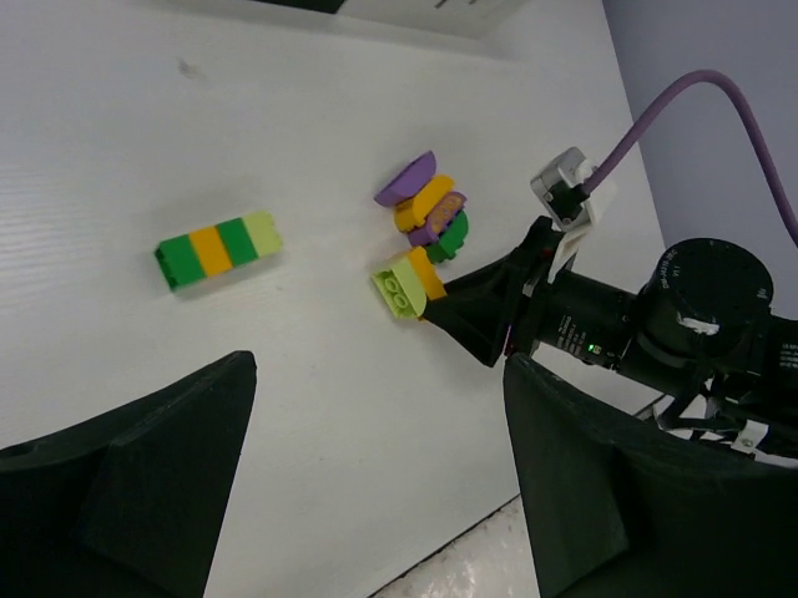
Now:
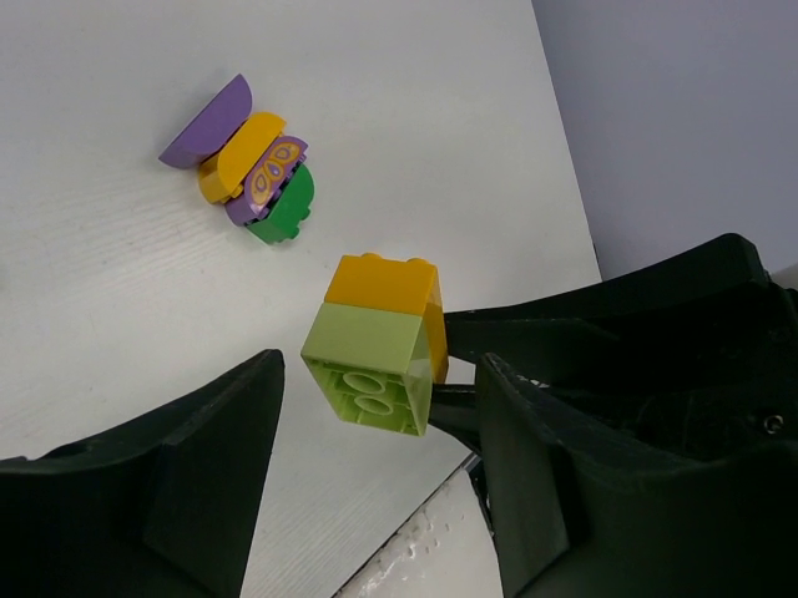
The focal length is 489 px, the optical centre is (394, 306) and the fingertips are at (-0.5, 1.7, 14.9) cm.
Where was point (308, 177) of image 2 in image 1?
[465, 220]
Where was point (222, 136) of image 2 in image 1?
[417, 186]
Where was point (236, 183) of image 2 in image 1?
[421, 217]
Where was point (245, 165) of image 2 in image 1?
[429, 206]
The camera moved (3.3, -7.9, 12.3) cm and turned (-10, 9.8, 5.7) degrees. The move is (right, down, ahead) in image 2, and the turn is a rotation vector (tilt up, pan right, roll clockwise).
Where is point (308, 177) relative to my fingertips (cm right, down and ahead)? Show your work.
Match in image 1: (465, 220)
Lens distortion: small
With the camera's turn undone = (465, 220) rotated by (10, -9.8, -5.7) degrees = (369, 127)
Shift in x = 369 − 308 = 61 px
Pixels from centre = 369 − 394 = -25 px
Depth = (focal length × move right − pixels from centre × move ahead) / shift = (489 × 3.3 − (-25) × 12.3) / 61 = (1613.7 − (-307.5)) / 61 = 1921.2 / 61 = 31.5 cm
Right of the camera = (x − centre x) × depth / focal length = (308 − 394) × 31.5 / 489 = -5.5 cm
Down from the camera = (y − centre y) × depth / focal length = (177 − 306) × 31.5 / 489 = -8.3 cm
Offset = (right, down, depth) − fingertips = (-5.5, -8.3, 31.5) − (-0.5, 1.7, 14.9) = (-5.0, -10.0, 16.6) cm
Between the fingers? no
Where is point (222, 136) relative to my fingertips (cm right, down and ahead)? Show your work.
Match in image 1: (417, 186)
Lens distortion: small
With the camera's turn undone = (417, 186) rotated by (10, -9.8, -5.7) degrees = (314, 91)
Shift in x = 314 − 222 = 92 px
Pixels from centre = 314 − 394 = -80 px
Depth = (focal length × move right − pixels from centre × move ahead) / shift = (489 × 3.3 − (-80) × 12.3) / 92 = (1613.7 − (-984)) / 92 = 2597.7 / 92 = 28.2 cm
Right of the camera = (x − centre x) × depth / focal length = (222 − 394) × 28.2 / 489 = -9.9 cm
Down from the camera = (y − centre y) × depth / focal length = (136 − 306) × 28.2 / 489 = -9.8 cm
Offset = (right, down, depth) − fingertips = (-9.9, -9.8, 28.2) − (-0.5, 1.7, 14.9) = (-9.4, -11.5, 13.3) cm
Between the fingers? no
